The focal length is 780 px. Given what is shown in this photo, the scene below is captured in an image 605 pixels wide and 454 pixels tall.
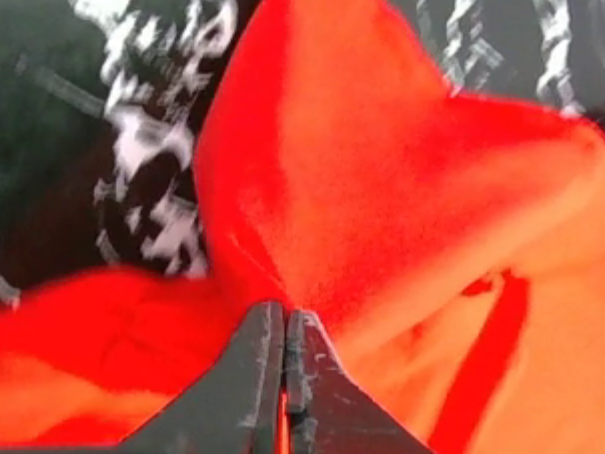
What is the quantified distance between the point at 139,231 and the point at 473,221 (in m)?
0.119

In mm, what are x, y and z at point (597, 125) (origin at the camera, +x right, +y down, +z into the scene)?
(151, -52, 400)

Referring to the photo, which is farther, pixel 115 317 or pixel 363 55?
pixel 363 55

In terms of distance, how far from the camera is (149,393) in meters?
0.235

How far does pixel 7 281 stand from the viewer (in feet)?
0.794

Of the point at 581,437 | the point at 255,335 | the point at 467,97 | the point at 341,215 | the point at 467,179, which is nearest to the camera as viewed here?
the point at 255,335

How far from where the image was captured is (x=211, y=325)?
0.256 meters

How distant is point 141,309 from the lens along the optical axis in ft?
0.823

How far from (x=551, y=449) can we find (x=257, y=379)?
0.303 metres

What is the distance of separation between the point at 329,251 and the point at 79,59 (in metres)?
0.104

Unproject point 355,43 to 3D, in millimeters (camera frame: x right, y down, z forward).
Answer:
(20, -70, 296)

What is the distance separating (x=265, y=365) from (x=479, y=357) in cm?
24.7

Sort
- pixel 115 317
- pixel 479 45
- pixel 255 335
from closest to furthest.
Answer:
pixel 255 335
pixel 115 317
pixel 479 45

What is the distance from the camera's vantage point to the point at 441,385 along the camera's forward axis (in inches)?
13.15

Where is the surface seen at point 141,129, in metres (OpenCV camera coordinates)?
(-0.055, -0.034, 0.267)

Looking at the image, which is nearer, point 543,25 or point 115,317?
point 115,317

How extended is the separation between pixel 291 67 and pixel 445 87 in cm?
8.7

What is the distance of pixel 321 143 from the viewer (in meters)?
0.273

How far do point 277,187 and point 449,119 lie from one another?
0.290ft

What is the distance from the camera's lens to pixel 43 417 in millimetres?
218

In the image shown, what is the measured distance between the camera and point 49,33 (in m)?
0.251

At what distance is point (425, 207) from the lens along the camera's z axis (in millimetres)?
282

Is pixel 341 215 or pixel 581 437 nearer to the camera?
pixel 341 215
